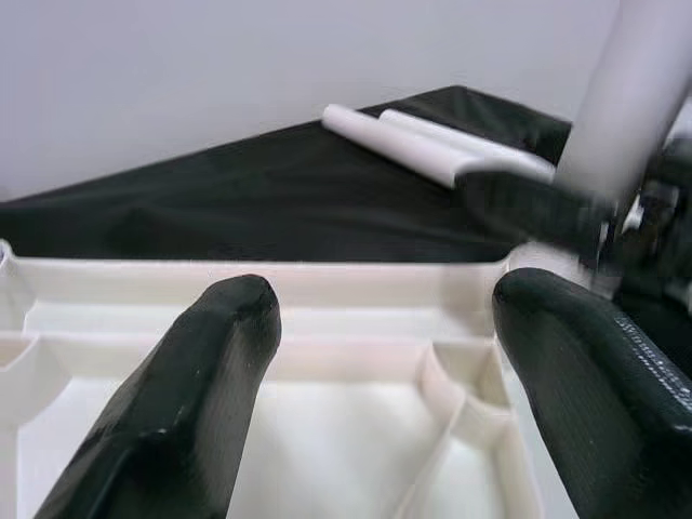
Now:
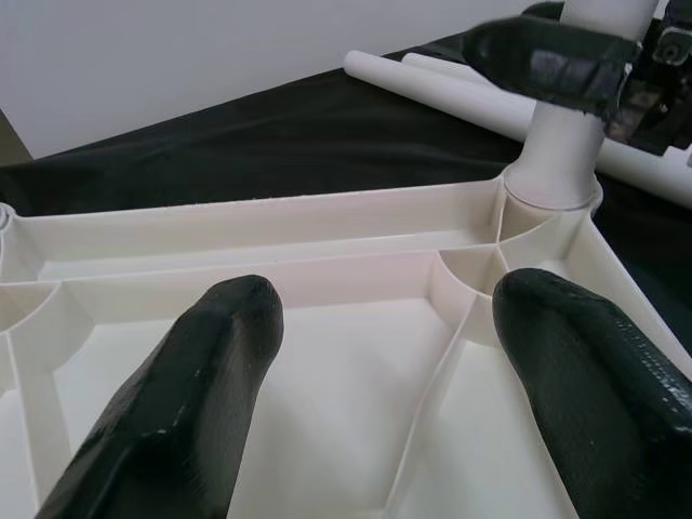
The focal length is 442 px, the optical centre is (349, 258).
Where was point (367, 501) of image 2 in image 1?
out of view
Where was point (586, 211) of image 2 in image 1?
hidden
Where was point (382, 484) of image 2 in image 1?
out of view
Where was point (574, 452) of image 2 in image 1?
on the gripper
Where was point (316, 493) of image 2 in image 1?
out of view
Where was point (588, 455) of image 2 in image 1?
on the gripper
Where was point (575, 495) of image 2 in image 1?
on the gripper
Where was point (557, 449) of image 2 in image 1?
on the gripper
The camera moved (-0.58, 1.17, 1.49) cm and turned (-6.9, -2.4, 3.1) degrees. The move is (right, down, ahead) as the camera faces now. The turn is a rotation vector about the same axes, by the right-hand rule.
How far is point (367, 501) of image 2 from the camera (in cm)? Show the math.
Same point in image 1: out of view, so can't triangulate
Estimated depth ~ 14.6 cm
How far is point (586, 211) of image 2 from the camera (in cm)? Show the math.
Same point in image 1: hidden, so can't triangulate
Estimated depth ~ 21.5 cm
